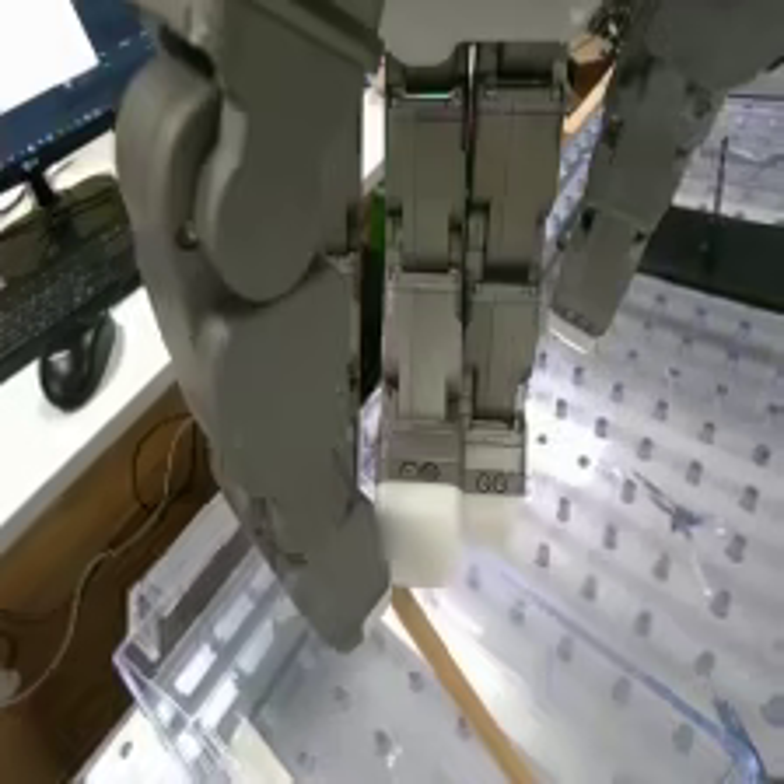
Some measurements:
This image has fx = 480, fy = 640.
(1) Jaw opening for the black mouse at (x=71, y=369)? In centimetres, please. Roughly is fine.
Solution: Looks like 6 cm.
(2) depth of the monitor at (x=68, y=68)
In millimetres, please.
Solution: Roughly 683 mm from the viewpoint.
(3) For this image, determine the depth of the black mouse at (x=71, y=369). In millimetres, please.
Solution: 491 mm or so.
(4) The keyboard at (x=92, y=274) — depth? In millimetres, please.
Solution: About 618 mm.
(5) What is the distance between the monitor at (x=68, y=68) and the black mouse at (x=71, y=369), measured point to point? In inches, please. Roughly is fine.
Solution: The distance is about 16 in.
